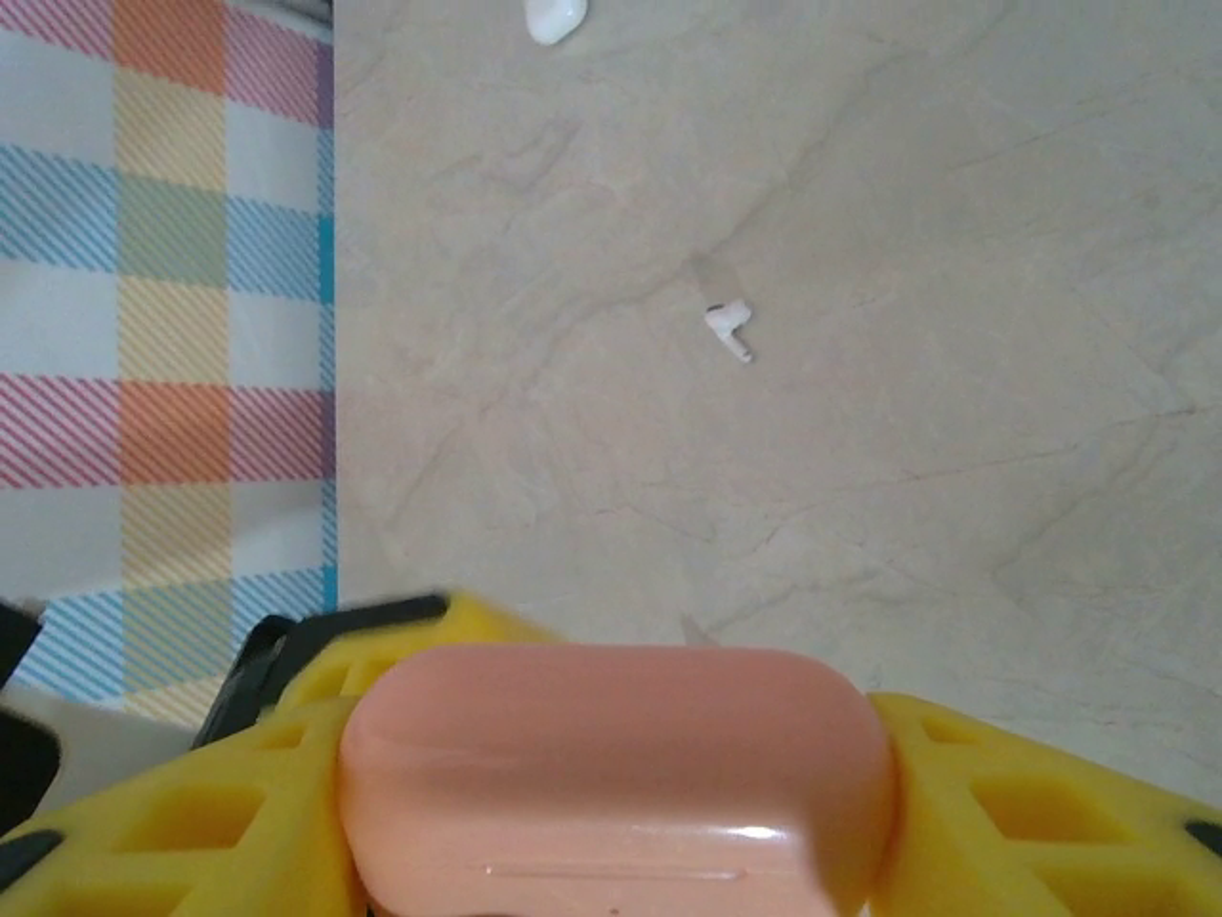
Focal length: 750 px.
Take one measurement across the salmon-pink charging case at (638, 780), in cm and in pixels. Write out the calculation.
Physical size ≈ 5.3 cm
Opposite edges: (340, 780), (894, 780)
Size in pixels = 894 - 340 = 554 px
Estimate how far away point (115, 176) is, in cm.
61.5
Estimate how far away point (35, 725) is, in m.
0.116
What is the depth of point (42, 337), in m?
0.579
